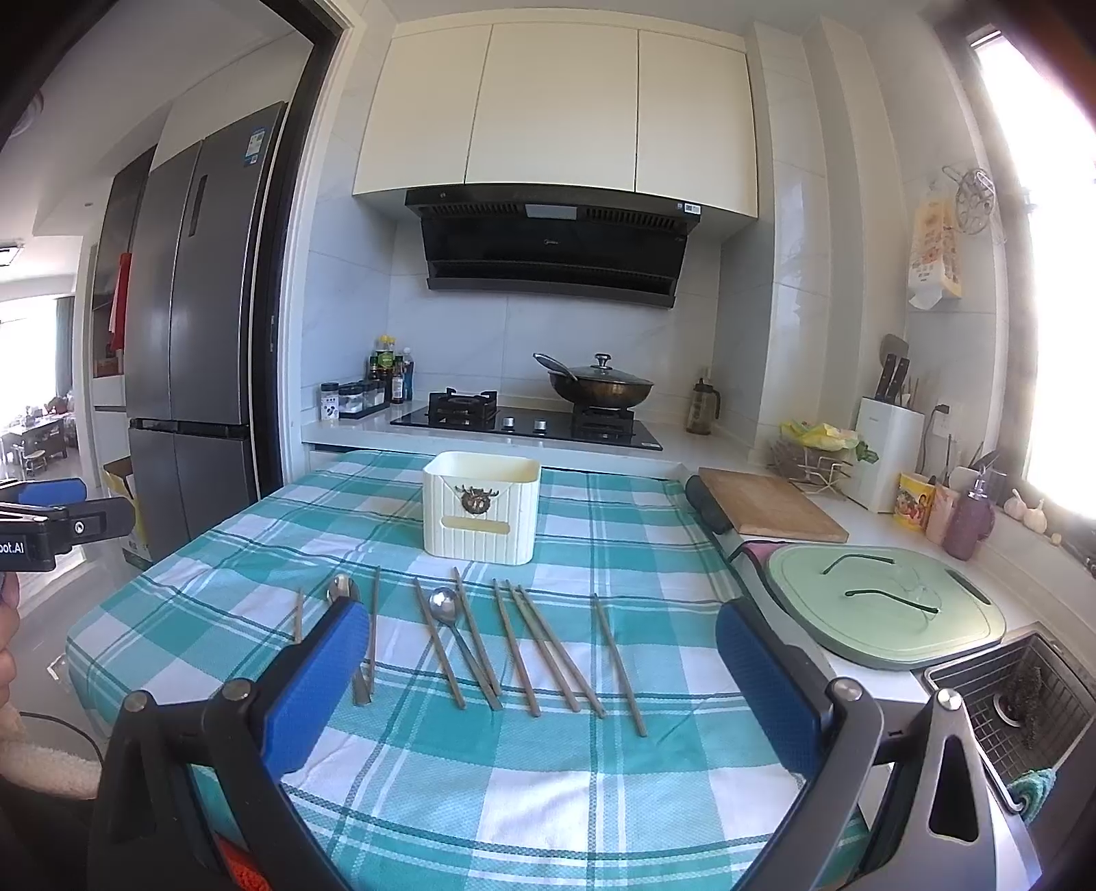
Which is nearer in depth, the wok at (599, 384) or the cream utensil holder box at (477, 499)?
Answer:
cream utensil holder box
Would you mind estimating how wide the cream utensil holder box at (477, 499) is in mm? Number only.
Answer:
158
From this vantage point, how far off is the wooden cutting board at (759, 506) in mm? Number only.
Answer:
669
